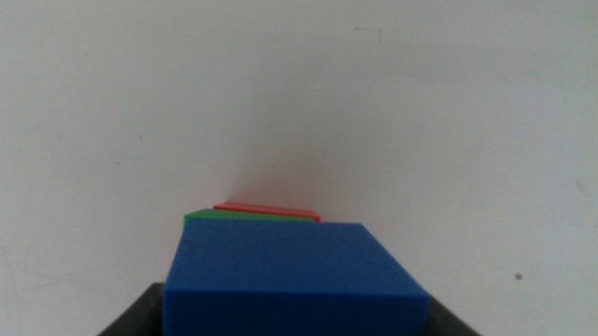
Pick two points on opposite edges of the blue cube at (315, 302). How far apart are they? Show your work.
Actual size ≈ 5.5 cm
Opposite edges: (163, 302), (427, 302)
Size in pixels = 427 − 163 = 264 px
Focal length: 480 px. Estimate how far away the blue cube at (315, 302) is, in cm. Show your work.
Depth = focal length × actual size ÷ size in pixels = 480 × 5.5 ÷ 264 = 10.0 cm
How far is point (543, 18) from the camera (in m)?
0.268
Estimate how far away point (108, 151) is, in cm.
27.6
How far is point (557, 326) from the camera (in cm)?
26.3
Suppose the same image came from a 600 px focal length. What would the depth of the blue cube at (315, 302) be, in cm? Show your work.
Depth = focal length × actual size ÷ size in pixels = 600 × 5.5 ÷ 264 = 12.5 cm
